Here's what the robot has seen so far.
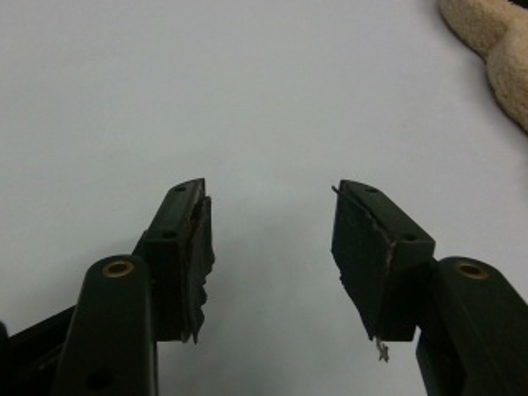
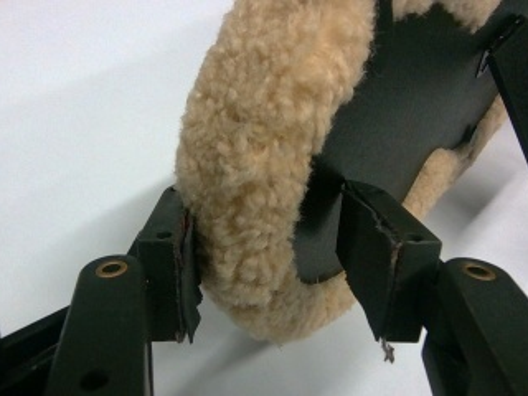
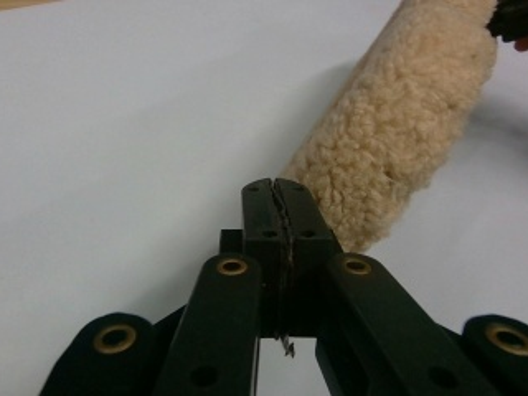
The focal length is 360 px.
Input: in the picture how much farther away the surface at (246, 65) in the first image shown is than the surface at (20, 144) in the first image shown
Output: 57 millimetres
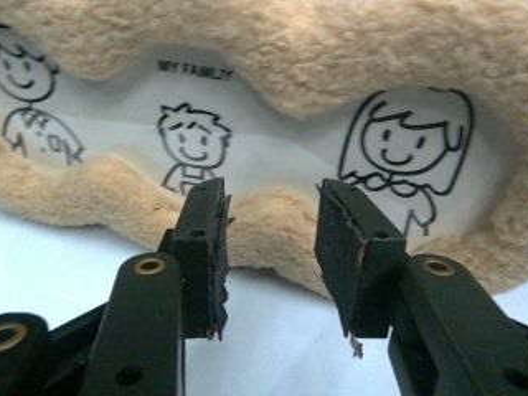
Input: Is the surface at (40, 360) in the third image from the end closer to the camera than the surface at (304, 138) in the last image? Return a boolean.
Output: True
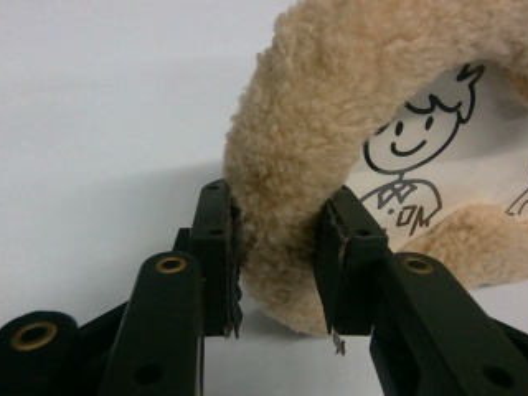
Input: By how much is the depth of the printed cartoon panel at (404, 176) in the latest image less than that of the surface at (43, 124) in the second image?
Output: 73 millimetres
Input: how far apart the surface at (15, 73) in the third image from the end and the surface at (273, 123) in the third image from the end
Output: 204 millimetres
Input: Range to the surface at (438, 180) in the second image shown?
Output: 184 millimetres
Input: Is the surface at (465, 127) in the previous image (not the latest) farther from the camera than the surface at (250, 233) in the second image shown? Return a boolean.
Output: True
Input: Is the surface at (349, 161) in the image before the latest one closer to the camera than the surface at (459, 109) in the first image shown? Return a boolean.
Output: True
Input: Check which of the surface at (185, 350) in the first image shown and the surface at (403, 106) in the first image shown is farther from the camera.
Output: The surface at (403, 106) in the first image shown
